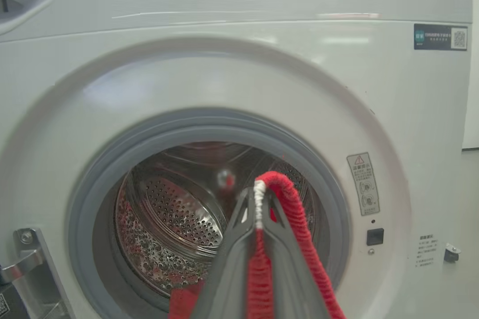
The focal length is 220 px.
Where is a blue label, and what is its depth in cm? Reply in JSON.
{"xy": [440, 36], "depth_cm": 20.4}
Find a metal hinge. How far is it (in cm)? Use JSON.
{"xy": [26, 262], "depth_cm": 21.5}
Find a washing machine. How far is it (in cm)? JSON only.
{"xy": [369, 89], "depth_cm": 21.0}
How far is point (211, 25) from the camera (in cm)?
17.9
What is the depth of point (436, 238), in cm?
25.7
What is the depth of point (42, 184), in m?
0.204
